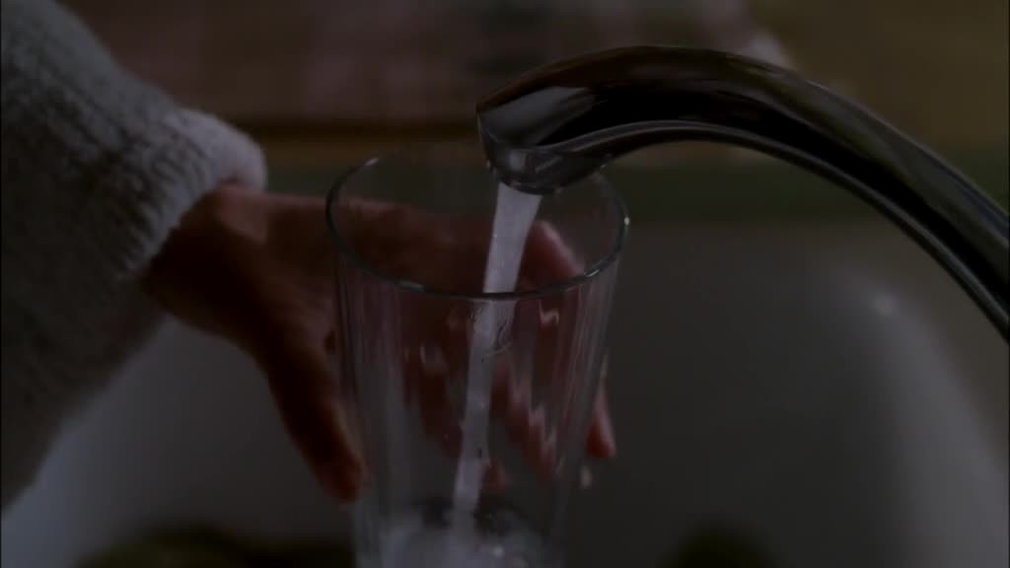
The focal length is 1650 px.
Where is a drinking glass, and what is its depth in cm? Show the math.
Pixel: (467, 355)
Edges: (467, 564), (469, 149)
Size in pixels = √((469 − 467)² + (564 − 149)²) = 415 px
Real size ≈ 12.5 cm
Depth = focal length × real size ÷ size in pixels = 1650 × 12.5 ÷ 415 = 49.7 cm
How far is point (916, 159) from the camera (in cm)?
36.5
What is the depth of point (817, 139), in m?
0.370
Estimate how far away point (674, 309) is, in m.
0.697
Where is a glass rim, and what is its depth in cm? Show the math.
Pixel: (473, 296)
Edges: (328, 224), (616, 259)
Size in pixels = √((616 − 328)² + (259 − 224)²) = 290 px
Real size ≈ 8.1 cm
Depth = focal length × real size ÷ size in pixels = 1650 × 8.1 ÷ 290 = 46.1 cm
